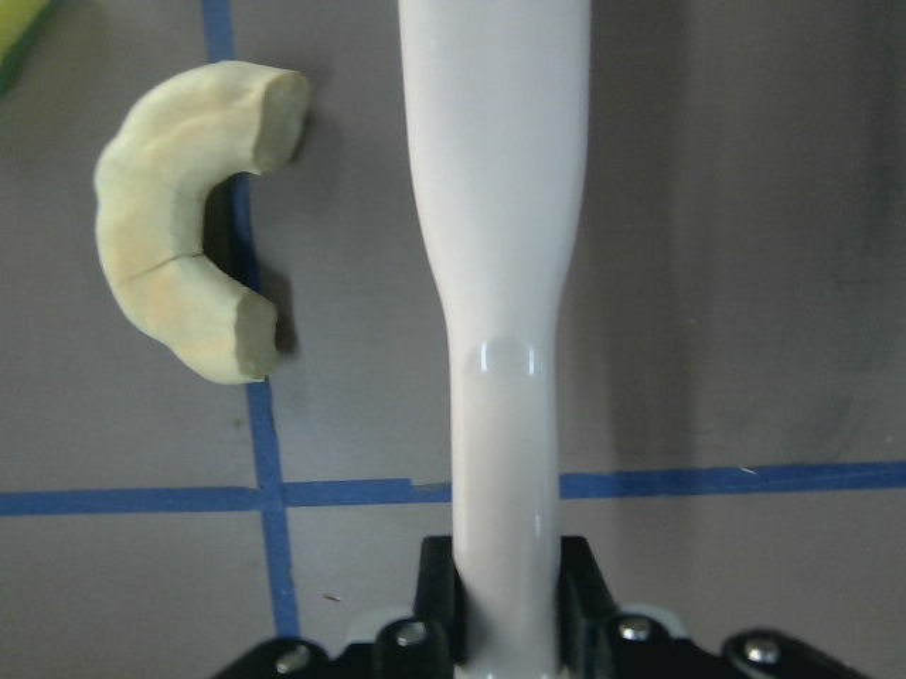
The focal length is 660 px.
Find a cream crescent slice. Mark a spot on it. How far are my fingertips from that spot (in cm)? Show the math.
Where the fingertips would meet: at (504, 578), depth ≈ 16.0 cm
Cream crescent slice: at (224, 119), depth ≈ 20.3 cm
Ahead = object depth − fingertip depth = 20.3 − 16.0 = 4.3 cm
Right of the fingertips ≈ -8.3 cm
Down from the fingertips ≈ -12.7 cm
Distance = √(ahead² + right² + down²) = √(4.3² + (-8.3)² + (-12.7)²) = 15.8 cm
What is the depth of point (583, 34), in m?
0.143
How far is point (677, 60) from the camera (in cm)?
21.5
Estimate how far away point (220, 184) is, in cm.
23.5
